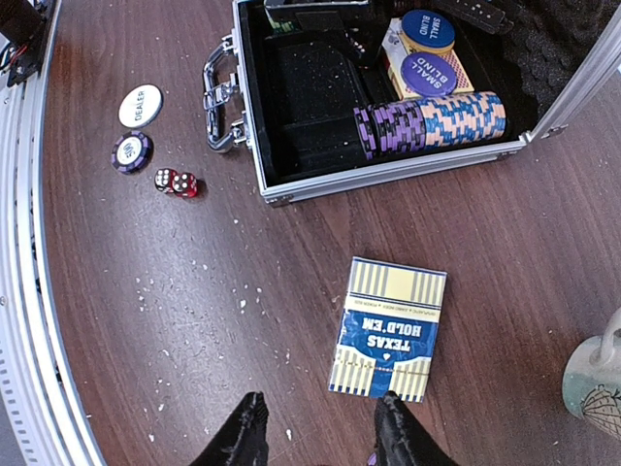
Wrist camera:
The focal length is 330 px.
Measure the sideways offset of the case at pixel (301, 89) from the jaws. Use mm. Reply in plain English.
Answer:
The lateral shift required before the jaws line up with the case at pixel (301, 89) is 14 mm to the left.
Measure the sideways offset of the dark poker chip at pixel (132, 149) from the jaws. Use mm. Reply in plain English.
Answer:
The lateral shift required before the jaws line up with the dark poker chip at pixel (132, 149) is 164 mm to the left.
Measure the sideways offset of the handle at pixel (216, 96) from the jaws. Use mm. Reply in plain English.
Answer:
The lateral shift required before the jaws line up with the handle at pixel (216, 96) is 83 mm to the left.
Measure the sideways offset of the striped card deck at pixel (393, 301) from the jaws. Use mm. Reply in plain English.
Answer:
The lateral shift required before the jaws line up with the striped card deck at pixel (393, 301) is 49 mm to the right.
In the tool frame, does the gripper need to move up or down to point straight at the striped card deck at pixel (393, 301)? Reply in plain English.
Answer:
To aim directly at the striped card deck at pixel (393, 301), the end effector must shift, in its own frame, down.
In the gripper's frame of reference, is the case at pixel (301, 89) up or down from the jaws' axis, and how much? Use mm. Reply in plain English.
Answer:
The up/down move of the end effector in its own frame that lines it up with the case at pixel (301, 89) is 91 mm up.
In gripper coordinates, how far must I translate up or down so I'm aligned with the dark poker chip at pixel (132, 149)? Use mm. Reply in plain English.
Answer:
The TCP, moving up or down in the gripper frame to center on the dark poker chip at pixel (132, 149), needs to go 50 mm up.
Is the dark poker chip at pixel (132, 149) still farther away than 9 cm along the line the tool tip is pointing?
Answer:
Yes.
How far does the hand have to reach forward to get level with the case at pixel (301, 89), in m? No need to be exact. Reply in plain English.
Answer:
The gripper's remaining advance to be level with the case at pixel (301, 89) is 0.22 m.
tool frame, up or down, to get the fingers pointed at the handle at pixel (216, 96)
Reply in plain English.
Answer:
In the gripper's frame, pointing straight at the handle at pixel (216, 96) requires the gripper to move up.
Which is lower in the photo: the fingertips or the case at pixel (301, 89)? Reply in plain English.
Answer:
In the photo, the fingertips appear lower than the case at pixel (301, 89).
